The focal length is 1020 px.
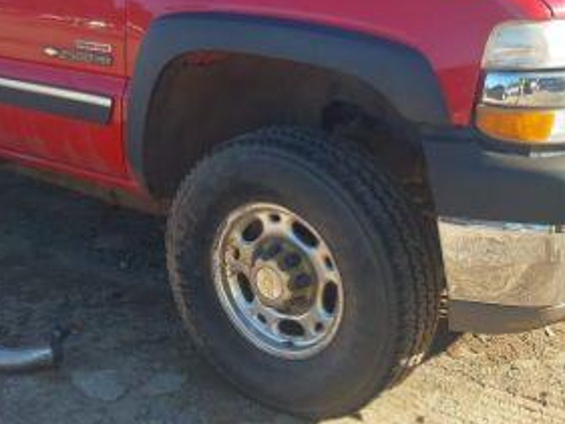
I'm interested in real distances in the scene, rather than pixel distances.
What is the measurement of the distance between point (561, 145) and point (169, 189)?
135 centimetres

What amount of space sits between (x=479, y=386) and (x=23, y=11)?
77.6 inches

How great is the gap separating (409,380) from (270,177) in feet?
3.03

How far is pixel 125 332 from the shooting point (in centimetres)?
368

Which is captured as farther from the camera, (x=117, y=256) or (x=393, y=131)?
(x=117, y=256)

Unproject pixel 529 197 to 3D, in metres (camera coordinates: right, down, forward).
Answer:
(0.60, -0.04, 2.56)

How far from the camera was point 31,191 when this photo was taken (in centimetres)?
521

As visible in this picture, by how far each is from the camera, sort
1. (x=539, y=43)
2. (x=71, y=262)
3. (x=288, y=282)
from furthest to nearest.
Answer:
(x=71, y=262), (x=288, y=282), (x=539, y=43)

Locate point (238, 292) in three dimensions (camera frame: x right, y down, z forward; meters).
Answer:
(-0.14, 0.25, 3.22)

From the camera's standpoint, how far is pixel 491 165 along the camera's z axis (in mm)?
2580

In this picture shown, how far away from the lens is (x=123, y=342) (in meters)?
3.60

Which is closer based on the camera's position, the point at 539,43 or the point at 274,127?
the point at 539,43

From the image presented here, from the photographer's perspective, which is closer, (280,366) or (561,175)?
(561,175)

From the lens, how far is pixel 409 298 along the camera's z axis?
284cm

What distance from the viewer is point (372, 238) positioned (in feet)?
9.18

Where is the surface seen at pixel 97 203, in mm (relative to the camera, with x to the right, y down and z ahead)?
(-934, -39, 5095)

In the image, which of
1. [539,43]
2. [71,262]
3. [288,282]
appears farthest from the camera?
[71,262]

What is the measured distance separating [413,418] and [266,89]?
112 centimetres

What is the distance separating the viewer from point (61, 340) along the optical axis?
341 cm

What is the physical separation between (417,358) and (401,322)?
0.59ft

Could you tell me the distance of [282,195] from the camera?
2.94 m

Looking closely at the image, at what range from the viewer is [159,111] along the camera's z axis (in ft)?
10.5

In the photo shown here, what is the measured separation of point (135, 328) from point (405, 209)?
1.31 meters
